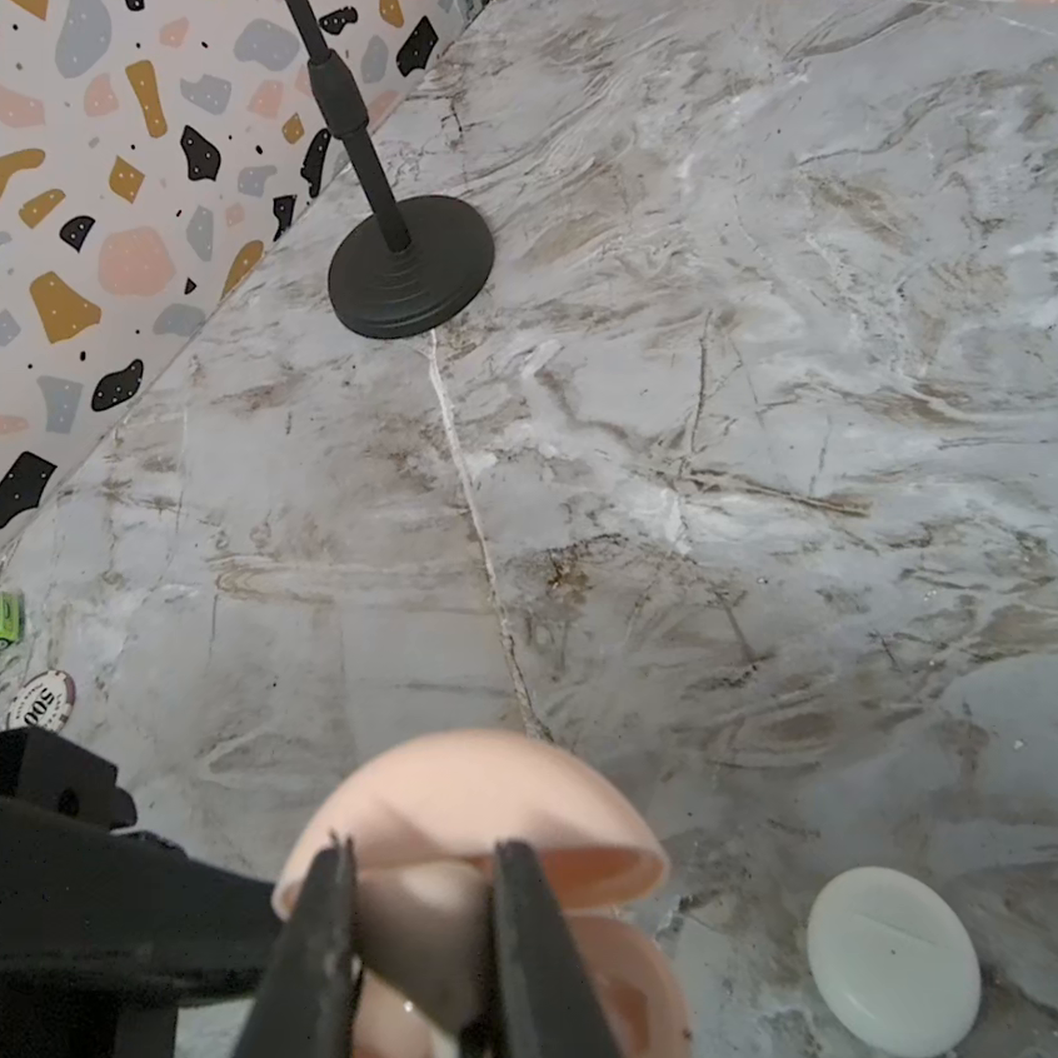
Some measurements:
The vector from the open pink charging case at 540,811 to the closed white case at 894,961 has a length of 246 millimeters.
To grasp the closed white case at 894,961, the gripper must open about 49 millimeters.
When the closed white case at 894,961 and the open pink charging case at 540,811 are compared by camera distance, the farther is the closed white case.
